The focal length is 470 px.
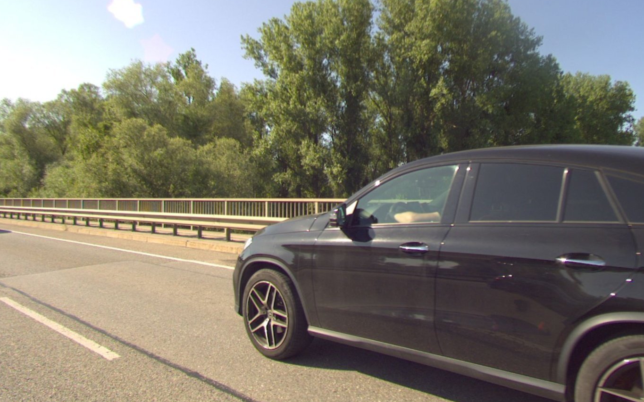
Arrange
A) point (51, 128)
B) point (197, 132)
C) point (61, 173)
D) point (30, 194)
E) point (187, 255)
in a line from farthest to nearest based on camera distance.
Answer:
1. point (51, 128)
2. point (30, 194)
3. point (61, 173)
4. point (197, 132)
5. point (187, 255)

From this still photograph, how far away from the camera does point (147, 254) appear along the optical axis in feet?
39.6

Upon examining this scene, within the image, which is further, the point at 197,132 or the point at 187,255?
the point at 197,132

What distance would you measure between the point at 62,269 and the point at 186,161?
67.2ft

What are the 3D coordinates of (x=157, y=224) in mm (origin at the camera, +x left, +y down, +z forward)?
(4710, 645, 13873)

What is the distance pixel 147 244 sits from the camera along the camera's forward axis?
13681 millimetres

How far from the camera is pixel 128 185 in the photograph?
26.7 meters

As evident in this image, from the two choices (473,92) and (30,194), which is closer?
(30,194)

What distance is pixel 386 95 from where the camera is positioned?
5362cm

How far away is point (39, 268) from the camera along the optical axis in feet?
33.1

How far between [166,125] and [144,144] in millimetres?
15819

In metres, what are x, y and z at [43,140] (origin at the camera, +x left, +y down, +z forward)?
(32.66, -6.95, 57.05)

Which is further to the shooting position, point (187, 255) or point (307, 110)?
point (307, 110)

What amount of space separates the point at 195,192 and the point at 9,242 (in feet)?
33.6

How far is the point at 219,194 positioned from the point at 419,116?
3745cm

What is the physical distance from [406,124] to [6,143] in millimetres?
48497

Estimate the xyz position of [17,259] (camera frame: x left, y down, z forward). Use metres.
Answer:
(7.29, 1.37, 11.79)

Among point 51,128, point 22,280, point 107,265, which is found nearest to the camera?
point 22,280

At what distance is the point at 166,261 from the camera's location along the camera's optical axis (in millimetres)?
10589

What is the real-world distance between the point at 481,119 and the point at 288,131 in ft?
77.9

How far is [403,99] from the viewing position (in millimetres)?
52906

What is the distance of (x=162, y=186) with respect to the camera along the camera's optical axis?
2712cm

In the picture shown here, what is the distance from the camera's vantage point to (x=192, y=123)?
43.6 meters
